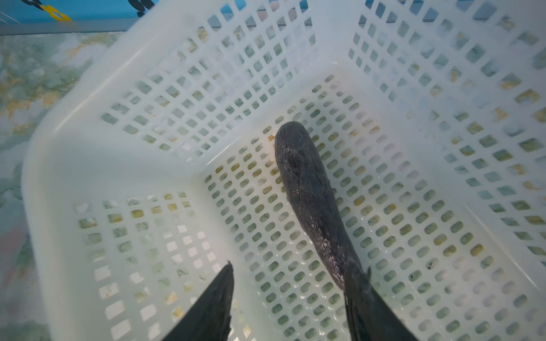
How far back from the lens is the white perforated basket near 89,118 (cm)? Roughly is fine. 12
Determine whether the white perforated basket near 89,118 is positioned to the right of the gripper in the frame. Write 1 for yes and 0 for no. 0
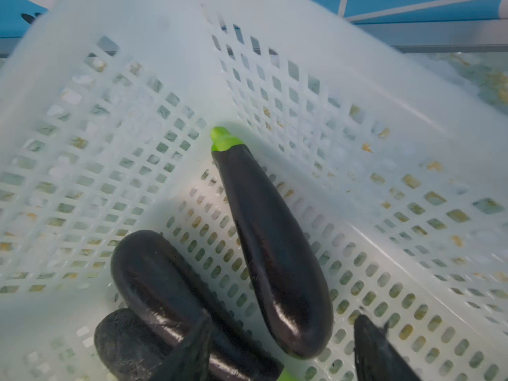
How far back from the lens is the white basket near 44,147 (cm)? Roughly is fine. 12
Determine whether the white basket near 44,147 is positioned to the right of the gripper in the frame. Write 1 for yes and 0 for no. 0
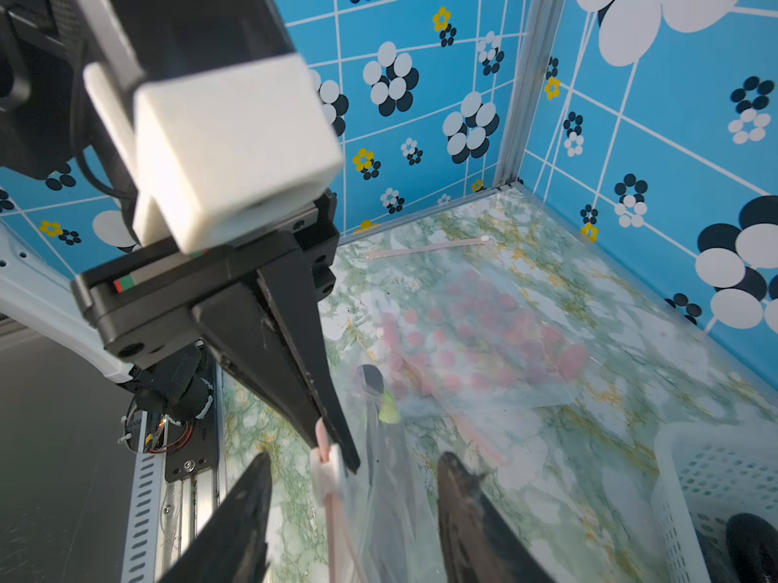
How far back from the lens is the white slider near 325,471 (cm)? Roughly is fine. 12
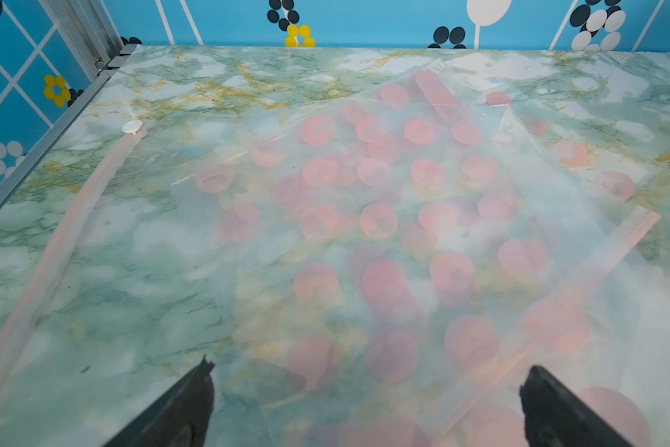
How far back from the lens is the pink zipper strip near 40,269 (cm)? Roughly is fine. 20
